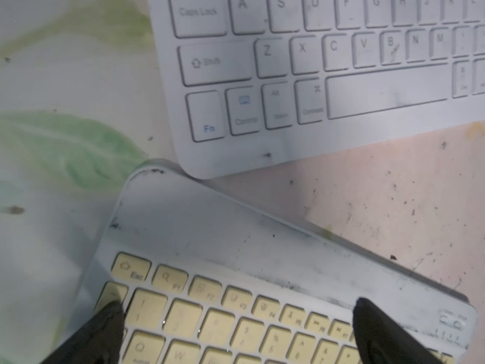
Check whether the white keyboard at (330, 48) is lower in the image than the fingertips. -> No.
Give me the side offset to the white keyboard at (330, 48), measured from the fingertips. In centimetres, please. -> 4.3 centimetres right or so.
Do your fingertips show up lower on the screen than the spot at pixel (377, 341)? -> No.
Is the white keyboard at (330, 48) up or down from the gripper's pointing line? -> It's up.
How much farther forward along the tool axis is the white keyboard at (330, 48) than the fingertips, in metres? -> Roughly 0.060 metres.
